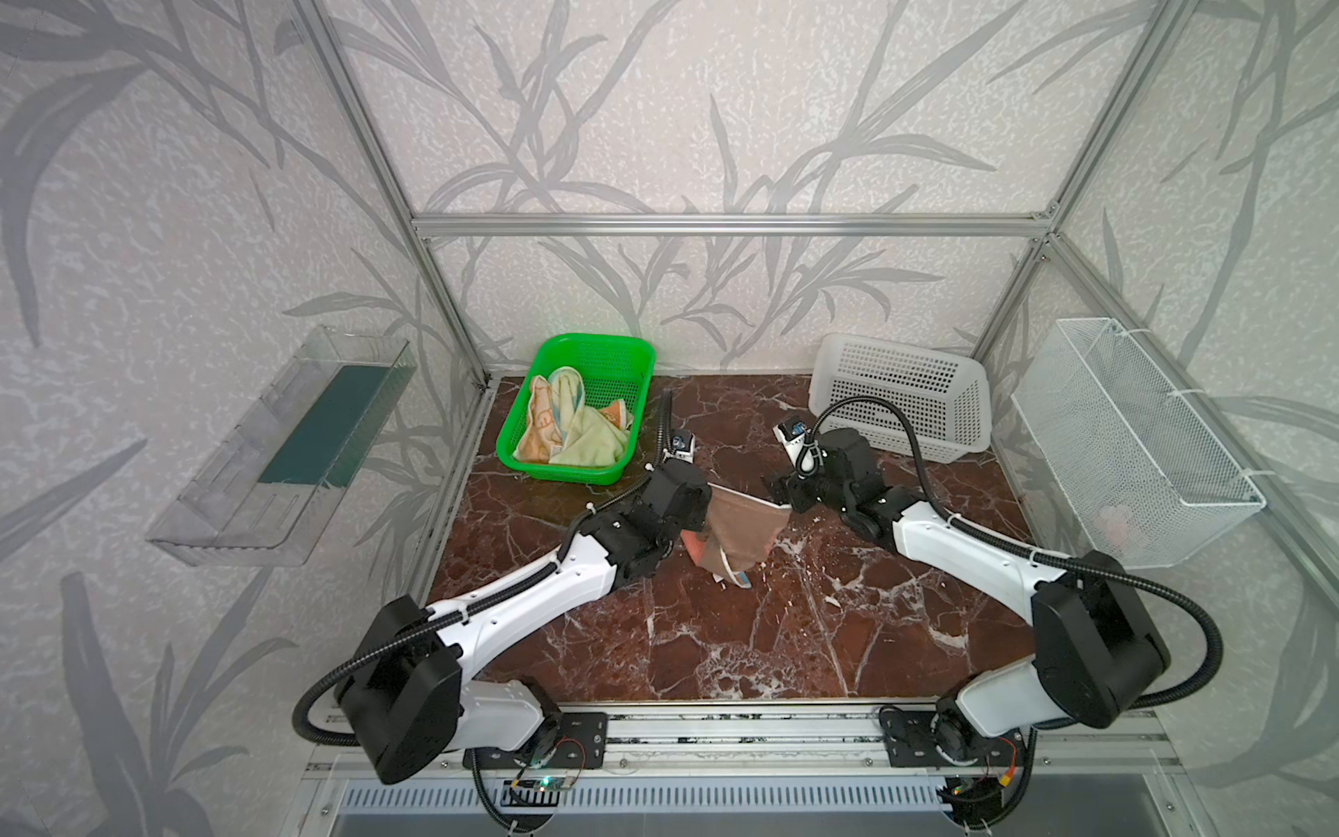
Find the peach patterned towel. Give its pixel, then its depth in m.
(542, 439), 1.033 m
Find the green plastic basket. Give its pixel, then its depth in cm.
(619, 367), 115.4 cm
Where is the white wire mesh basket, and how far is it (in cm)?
(1167, 499), 61.5 cm
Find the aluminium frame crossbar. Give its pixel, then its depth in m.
(1044, 224), 0.960 m
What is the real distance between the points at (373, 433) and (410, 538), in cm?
37.7
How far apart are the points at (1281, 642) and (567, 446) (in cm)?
106.5
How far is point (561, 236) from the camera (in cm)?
101.3
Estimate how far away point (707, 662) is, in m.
0.830
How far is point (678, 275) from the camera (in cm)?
108.3
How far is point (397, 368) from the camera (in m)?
0.752
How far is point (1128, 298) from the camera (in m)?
0.829
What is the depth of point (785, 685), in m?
0.807
